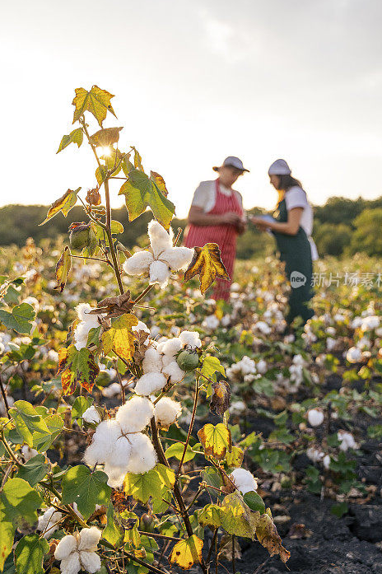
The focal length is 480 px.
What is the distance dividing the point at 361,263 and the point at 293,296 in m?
7.64

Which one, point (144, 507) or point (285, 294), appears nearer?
point (144, 507)

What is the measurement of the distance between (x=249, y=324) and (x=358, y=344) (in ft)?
3.25

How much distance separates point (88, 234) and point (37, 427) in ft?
1.39

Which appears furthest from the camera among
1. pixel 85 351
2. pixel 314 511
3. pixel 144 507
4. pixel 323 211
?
pixel 323 211

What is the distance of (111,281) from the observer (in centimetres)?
626

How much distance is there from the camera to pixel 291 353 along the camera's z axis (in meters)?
3.24

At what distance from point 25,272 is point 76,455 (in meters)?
1.70

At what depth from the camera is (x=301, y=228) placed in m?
4.54

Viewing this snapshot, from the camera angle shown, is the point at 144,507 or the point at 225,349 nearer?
the point at 144,507

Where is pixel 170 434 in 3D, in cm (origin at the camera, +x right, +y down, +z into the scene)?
(-7, 52, 171)

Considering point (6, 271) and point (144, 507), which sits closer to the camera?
point (144, 507)

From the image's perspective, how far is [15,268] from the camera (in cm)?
408

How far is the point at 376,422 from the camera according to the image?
3.10m

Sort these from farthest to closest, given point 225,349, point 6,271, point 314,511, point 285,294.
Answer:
1. point 6,271
2. point 285,294
3. point 225,349
4. point 314,511

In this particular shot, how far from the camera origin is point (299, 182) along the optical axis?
452 cm

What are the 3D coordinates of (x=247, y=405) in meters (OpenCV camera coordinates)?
(0.31, 0.65, 2.64)

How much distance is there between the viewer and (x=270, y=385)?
97.5 inches

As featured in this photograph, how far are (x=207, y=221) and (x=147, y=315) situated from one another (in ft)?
3.22

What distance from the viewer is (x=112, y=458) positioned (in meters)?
0.89

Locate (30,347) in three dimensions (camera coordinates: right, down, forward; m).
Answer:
(-0.59, 0.22, 1.77)

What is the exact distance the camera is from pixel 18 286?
1405 millimetres

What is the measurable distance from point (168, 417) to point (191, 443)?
1.46 ft
